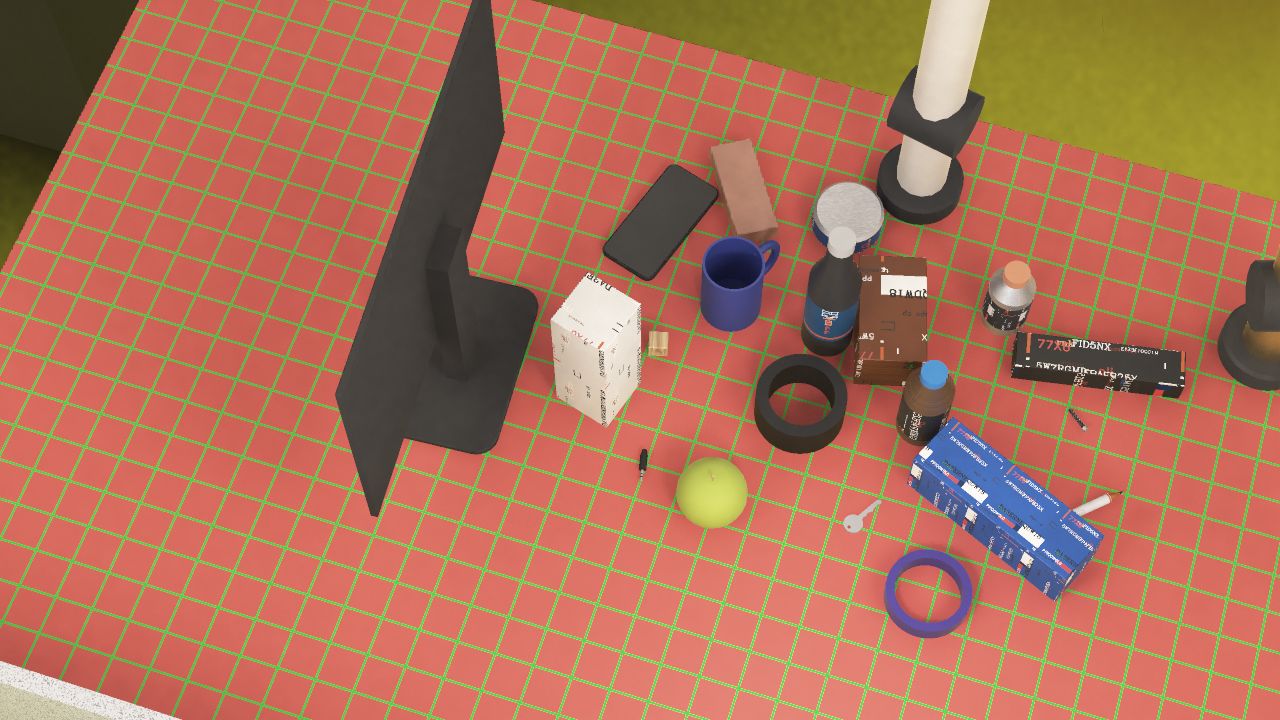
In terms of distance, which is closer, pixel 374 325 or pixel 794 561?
pixel 374 325

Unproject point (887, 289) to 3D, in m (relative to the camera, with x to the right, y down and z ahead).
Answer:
(0.286, -0.082, 2.535)

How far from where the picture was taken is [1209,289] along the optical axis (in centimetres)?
261.0

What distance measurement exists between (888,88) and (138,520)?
1.615 m

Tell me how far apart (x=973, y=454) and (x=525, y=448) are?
0.509m

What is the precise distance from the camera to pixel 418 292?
230.9 cm

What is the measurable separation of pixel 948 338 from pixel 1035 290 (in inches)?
4.81

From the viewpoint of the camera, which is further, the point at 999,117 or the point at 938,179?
the point at 999,117

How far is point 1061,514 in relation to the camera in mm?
2407

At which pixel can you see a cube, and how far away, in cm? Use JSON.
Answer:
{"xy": [658, 343], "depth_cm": 255.4}

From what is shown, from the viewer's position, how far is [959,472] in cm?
242.9

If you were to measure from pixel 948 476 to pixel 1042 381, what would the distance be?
20.9cm

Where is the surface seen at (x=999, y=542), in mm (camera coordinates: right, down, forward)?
(399, 202, 2430)

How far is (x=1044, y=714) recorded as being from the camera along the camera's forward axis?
93.81 inches

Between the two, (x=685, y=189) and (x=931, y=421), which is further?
(x=685, y=189)

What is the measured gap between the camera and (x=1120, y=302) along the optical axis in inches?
102.47

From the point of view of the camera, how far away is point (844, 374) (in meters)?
2.562

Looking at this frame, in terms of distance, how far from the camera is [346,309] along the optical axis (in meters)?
2.599

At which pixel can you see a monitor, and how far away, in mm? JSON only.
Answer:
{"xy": [439, 291], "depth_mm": 2349}
